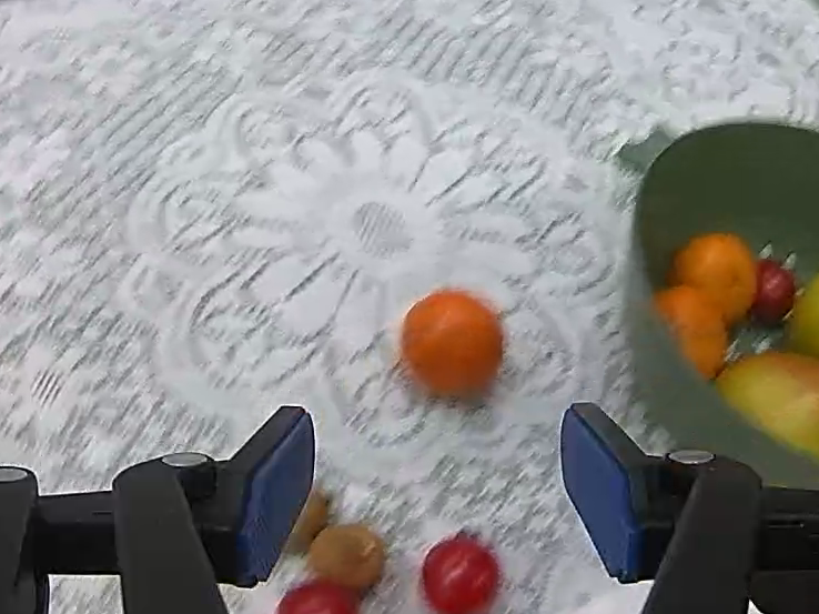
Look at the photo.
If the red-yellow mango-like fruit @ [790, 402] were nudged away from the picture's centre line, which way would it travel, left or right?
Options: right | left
right
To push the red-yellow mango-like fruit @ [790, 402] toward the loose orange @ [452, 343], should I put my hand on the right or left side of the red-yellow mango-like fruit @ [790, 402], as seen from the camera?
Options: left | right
right
